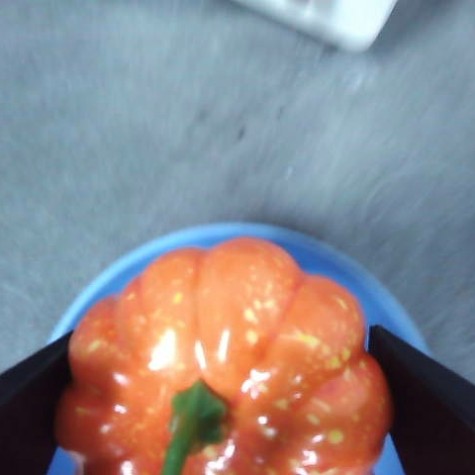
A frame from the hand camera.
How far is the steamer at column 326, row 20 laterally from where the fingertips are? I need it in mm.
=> Right by 45mm
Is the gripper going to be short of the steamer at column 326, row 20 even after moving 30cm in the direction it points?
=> No
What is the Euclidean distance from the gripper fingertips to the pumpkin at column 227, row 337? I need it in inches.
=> 1.5in
